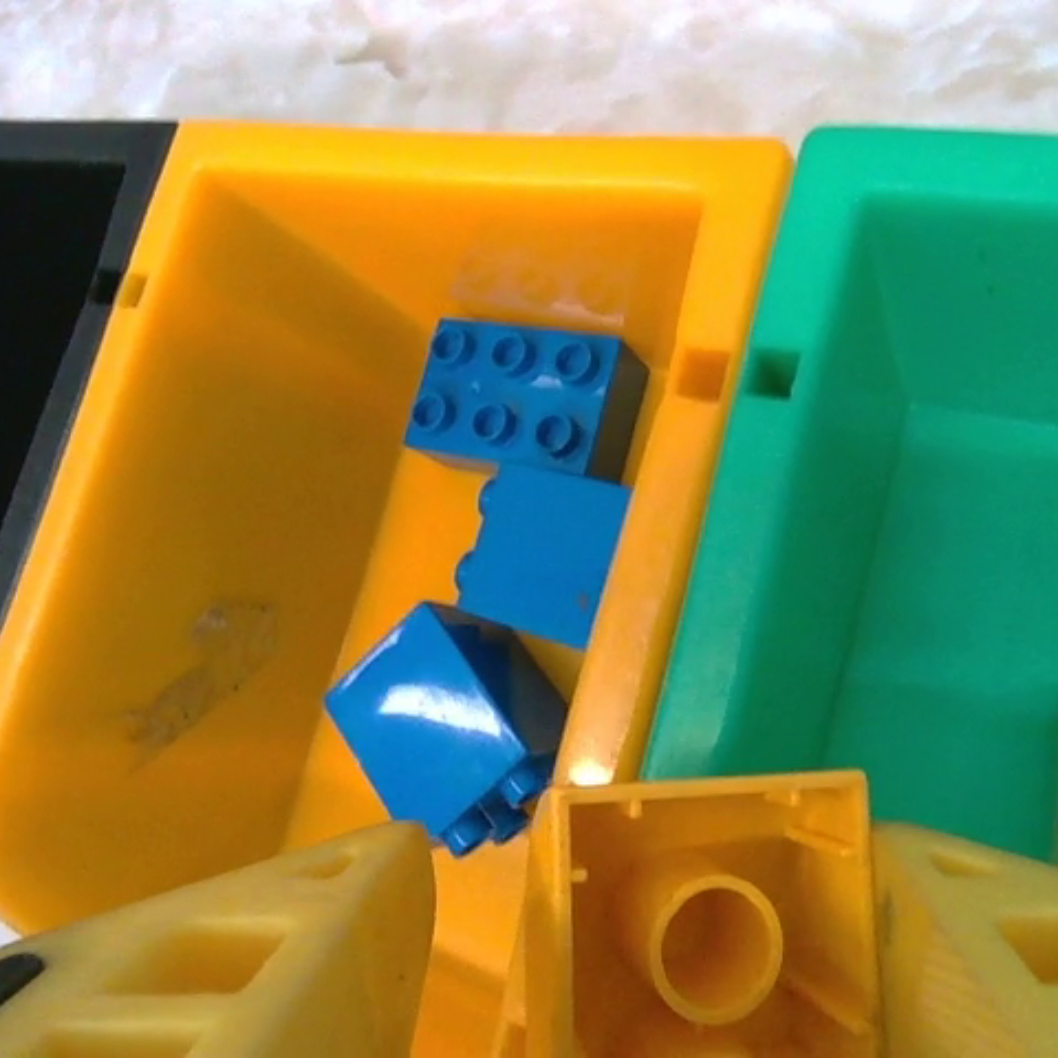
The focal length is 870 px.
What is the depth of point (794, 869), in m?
0.090
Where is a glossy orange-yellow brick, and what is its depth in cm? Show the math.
Pixel: (702, 924)
Opposite edges: (534, 914), (869, 914)
Apparent size = 869 - 534 = 335 px
Real size ~ 3.2 cm
Distance = focal length * real size / apparent size = 870 * 3.2 / 335 = 8.3 cm
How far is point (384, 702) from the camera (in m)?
0.173
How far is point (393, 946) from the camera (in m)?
0.080
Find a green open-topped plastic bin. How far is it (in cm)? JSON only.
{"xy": [1039, 364], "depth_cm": 13.9}
